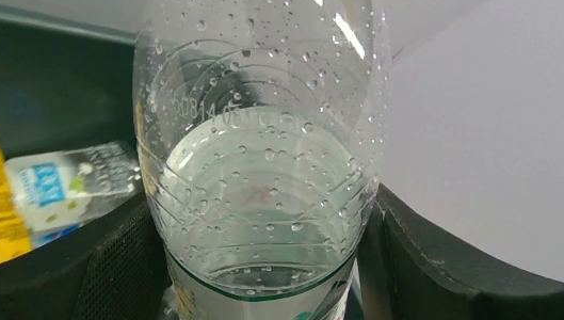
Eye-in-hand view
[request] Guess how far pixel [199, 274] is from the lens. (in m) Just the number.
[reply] 0.110
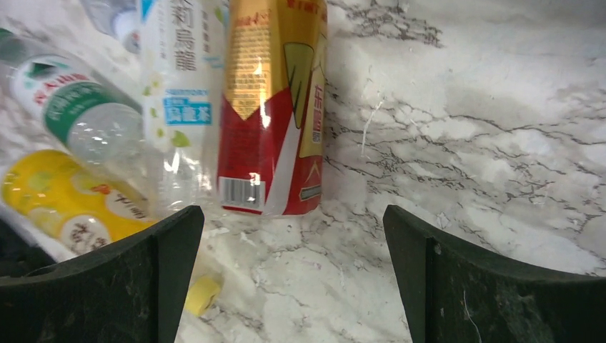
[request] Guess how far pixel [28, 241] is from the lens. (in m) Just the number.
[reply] 0.387
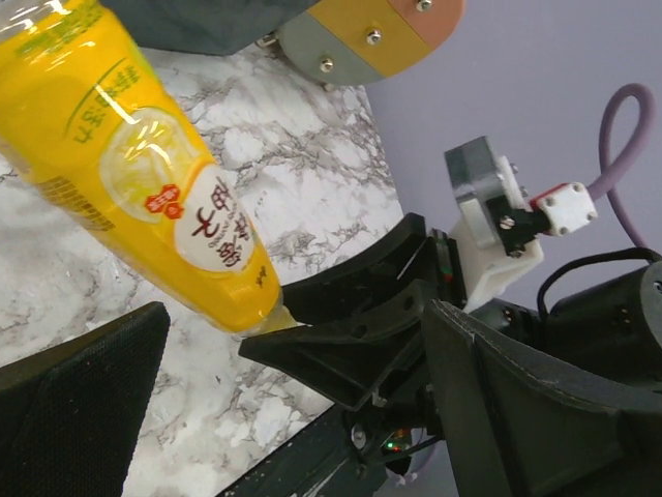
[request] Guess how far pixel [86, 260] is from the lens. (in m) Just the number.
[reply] 0.350
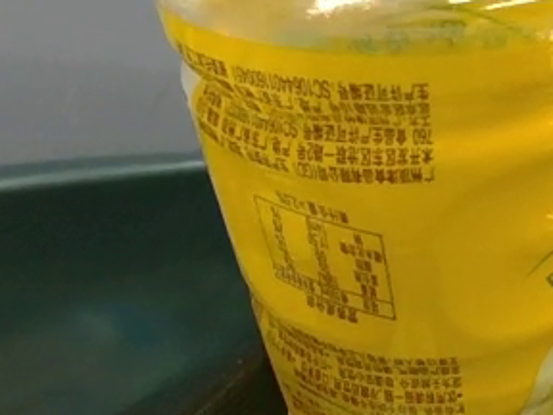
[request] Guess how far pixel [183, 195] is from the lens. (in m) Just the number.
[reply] 0.330
